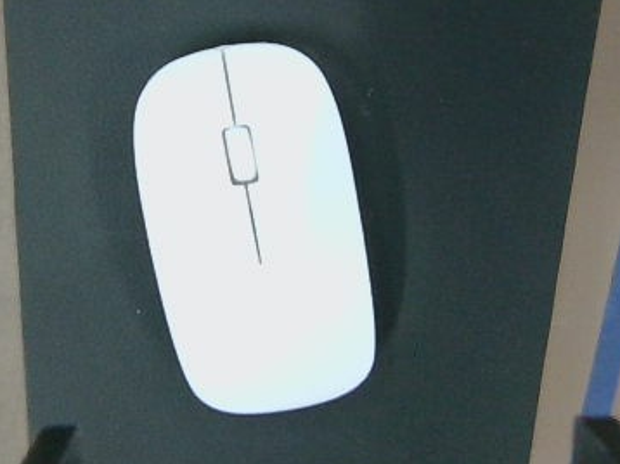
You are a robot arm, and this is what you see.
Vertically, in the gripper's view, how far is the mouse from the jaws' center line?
1.7 inches up

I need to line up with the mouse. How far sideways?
0.6 inches left

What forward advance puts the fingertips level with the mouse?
2.3 inches

